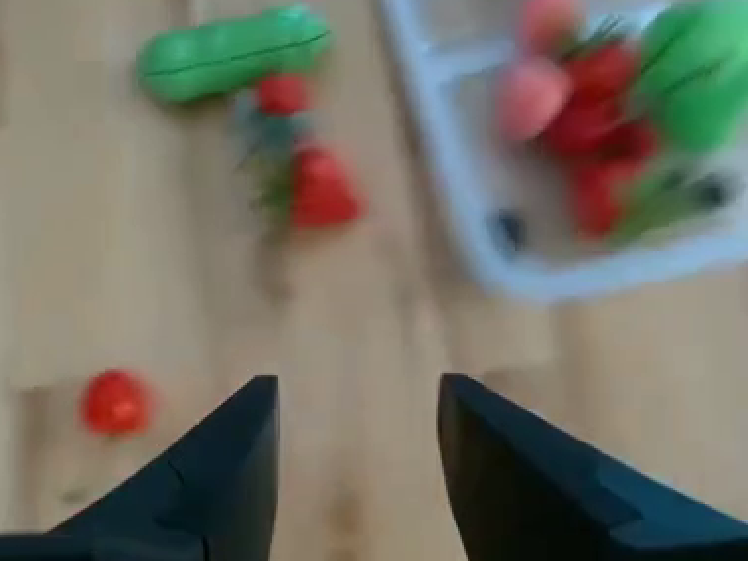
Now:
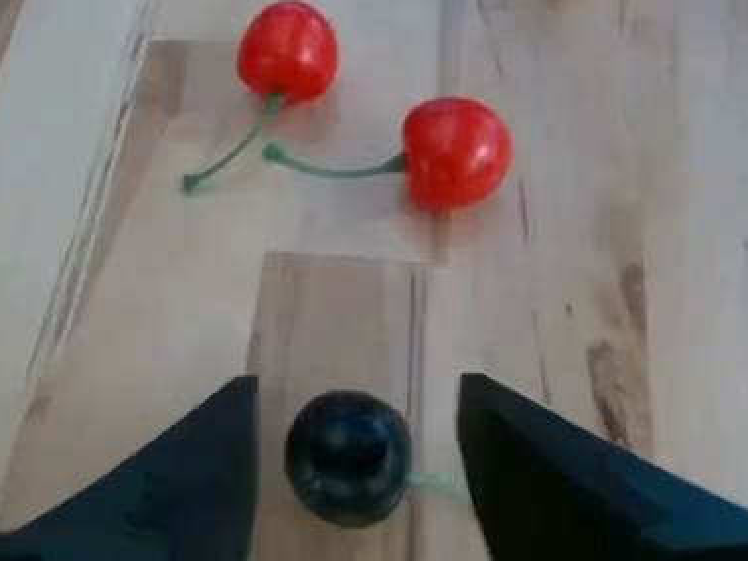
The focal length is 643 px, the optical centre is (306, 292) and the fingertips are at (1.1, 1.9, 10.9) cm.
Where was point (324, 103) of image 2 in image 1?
[145, 425]
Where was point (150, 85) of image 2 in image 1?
[27, 426]
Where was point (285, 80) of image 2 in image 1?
[116, 427]
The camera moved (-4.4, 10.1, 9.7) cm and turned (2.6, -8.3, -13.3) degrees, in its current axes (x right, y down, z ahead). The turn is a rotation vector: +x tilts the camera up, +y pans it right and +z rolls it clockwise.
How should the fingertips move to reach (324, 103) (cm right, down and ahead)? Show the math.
Match in image 1: (145, 425)
Lens distortion: small
With the camera's turn undone = (145, 425) rotated by (-2.6, 8.3, 13.3) degrees = (211, 422)
Parallax in y = 422 - 103 = 319 px
Pixels from centre = 422 - 292 = 130 px
Depth = (focal length × move down - pixels from centre × move ahead) / parallax = (643 × 10.1 - 130 × 9.7) / 319 = (6494.3 - 1261) / 319 = 5233.3 / 319 = 16.4 cm
Right of the camera = (x - centre x) × depth / focal length = (324 - 306) × 16.4 / 643 = 0.5 cm
Down from the camera = (y - centre y) × depth / focal length = (103 - 292) × 16.4 / 643 = -4.8 cm
Offset = (right, down, depth) - fingertips = (0.5, -4.8, 16.4) - (1.1, 1.9, 10.9) = (-0.6, -6.7, 5.5) cm
Is that point where the fingertips would close? no
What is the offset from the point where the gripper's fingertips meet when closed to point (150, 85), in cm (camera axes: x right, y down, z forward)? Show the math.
Match in image 1: (27, 426)
Lens distortion: small
With the camera's turn undone = (27, 426) rotated by (-2.6, 8.3, 13.3) degrees = (104, 394)
Parallax in y = 394 - 85 = 309 px
Pixels from centre = 394 - 292 = 102 px
Depth = (focal length × move down - pixels from centre × move ahead) / parallax = (643 × 10.1 - 102 × 9.7) / 309 = (6494.3 - 989.4) / 309 = 5504.9 / 309 = 17.8 cm
Right of the camera = (x - centre x) × depth / focal length = (150 - 306) × 17.8 / 643 = -4.3 cm
Down from the camera = (y - centre y) × depth / focal length = (85 - 292) × 17.8 / 643 = -5.7 cm
Offset = (right, down, depth) - fingertips = (-4.3, -5.7, 17.8) - (1.1, 1.9, 10.9) = (-5.4, -7.6, 6.9) cm
Is that point where the fingertips would close? no
